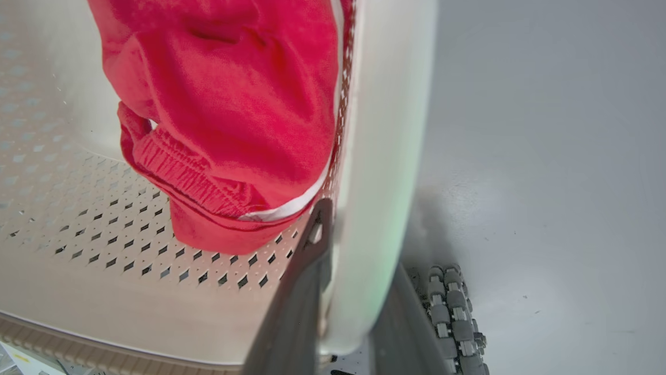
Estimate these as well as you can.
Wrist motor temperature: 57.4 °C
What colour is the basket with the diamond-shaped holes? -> The basket is a pale off-white colour.
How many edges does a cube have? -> A cube has 12 edges.
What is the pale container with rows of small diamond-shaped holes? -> It looks like a plastic laundry basket.
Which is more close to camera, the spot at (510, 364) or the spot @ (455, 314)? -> The spot @ (455, 314) is the nearer one.
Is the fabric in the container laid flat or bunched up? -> Bunched up
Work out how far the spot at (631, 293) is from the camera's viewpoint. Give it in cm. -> 36.9cm.
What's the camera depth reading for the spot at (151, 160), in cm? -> The depth is 17.8cm.
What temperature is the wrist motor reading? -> The wrist motor is reading 57.4 °C.
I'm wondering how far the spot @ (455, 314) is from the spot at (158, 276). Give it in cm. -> The distance is about 27.8cm.
